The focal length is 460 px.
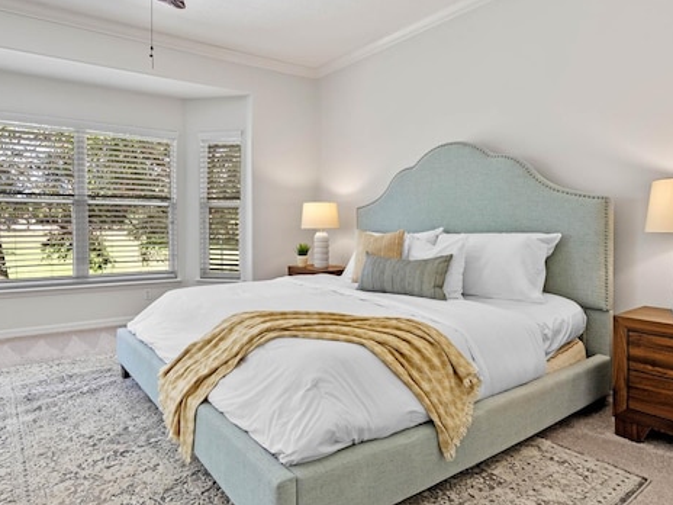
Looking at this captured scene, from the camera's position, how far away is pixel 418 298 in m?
2.86

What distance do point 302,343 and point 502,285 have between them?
165 centimetres

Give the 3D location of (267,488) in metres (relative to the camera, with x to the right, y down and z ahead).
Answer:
(-0.21, 0.72, 1.42)

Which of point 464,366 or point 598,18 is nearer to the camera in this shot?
point 464,366

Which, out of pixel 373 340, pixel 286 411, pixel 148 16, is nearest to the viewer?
pixel 286 411

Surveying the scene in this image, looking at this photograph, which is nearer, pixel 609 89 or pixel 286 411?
pixel 286 411

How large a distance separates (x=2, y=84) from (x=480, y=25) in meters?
4.21

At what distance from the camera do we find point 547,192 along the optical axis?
3158 millimetres

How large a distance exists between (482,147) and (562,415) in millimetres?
2014

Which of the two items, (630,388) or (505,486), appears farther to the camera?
(630,388)

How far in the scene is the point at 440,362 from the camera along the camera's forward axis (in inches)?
76.7

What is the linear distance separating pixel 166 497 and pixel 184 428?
256mm

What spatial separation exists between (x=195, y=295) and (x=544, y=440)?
2061mm

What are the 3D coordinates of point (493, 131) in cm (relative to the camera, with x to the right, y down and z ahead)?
(119, -92, 358)

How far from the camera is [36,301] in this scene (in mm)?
4275

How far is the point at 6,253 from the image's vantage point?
415 centimetres

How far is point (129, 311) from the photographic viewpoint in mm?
4826

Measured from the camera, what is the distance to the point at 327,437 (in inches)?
59.8

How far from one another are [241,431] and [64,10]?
151 inches

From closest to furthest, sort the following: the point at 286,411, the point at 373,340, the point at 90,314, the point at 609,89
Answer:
the point at 286,411, the point at 373,340, the point at 609,89, the point at 90,314

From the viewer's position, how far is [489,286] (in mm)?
3033

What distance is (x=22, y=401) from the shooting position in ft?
8.90

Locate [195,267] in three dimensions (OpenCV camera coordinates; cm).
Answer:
(-160, 17, 512)
